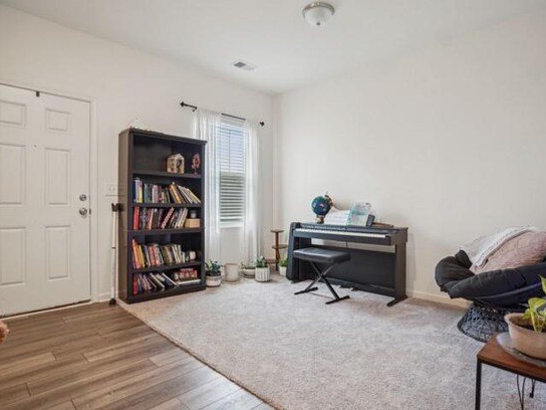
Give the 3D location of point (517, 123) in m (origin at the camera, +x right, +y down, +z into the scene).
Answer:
(2.20, -0.73, 2.88)

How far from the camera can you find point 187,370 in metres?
2.00

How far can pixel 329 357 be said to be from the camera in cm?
213

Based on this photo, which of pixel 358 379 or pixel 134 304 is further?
pixel 134 304

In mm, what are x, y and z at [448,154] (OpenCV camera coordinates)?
(1796, -520, 3301)

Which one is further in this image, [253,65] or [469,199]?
[253,65]

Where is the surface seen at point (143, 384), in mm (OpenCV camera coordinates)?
(-730, 1007, 1842)

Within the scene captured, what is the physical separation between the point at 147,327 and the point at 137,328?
0.08 meters

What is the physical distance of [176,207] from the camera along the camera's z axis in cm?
375

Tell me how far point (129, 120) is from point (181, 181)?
0.88 m

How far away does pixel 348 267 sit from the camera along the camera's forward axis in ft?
12.8

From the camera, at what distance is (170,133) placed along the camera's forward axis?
12.9 feet

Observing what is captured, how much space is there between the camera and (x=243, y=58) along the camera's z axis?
382cm

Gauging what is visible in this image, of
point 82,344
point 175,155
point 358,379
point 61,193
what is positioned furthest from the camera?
point 175,155

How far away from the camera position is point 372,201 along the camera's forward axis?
3.92 metres

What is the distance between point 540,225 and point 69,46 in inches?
182

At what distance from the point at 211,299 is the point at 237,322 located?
721 mm

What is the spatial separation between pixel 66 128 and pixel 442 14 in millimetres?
3641

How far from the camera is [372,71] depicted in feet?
12.8

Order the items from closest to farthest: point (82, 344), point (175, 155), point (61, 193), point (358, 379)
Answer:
point (358, 379)
point (82, 344)
point (61, 193)
point (175, 155)

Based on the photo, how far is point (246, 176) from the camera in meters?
4.66

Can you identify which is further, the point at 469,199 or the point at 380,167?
the point at 380,167

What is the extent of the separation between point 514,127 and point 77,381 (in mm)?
3849
